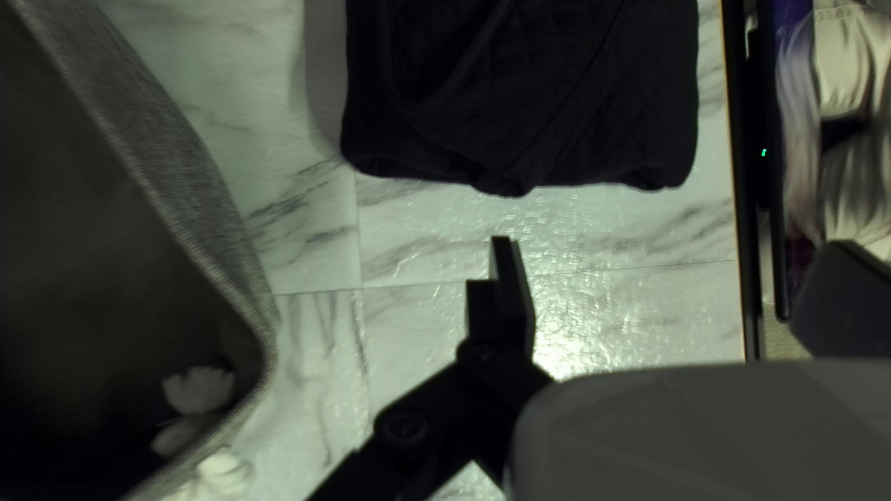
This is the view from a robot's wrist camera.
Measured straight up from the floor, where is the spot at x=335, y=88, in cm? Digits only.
0.0
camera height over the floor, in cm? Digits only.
34.6
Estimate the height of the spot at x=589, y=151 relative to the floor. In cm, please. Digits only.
8.0
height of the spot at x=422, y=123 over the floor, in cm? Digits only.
9.8
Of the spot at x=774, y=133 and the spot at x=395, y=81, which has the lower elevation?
spot at x=774, y=133
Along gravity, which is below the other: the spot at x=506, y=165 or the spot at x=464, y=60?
spot at x=506, y=165
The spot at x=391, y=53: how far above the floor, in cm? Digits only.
8.7
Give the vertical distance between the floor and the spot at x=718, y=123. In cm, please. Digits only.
0.0
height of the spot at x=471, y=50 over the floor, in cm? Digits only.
10.8
